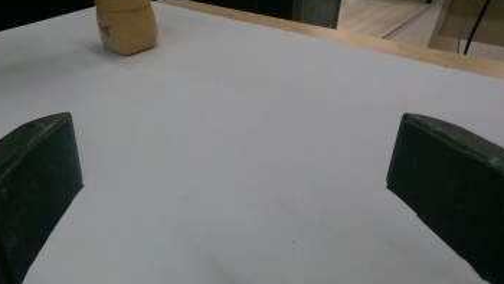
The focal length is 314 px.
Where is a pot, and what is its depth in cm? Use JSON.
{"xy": [126, 19], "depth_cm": 38.5}
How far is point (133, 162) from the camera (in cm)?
24.4
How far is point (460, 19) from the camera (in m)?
1.247
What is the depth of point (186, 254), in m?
0.176
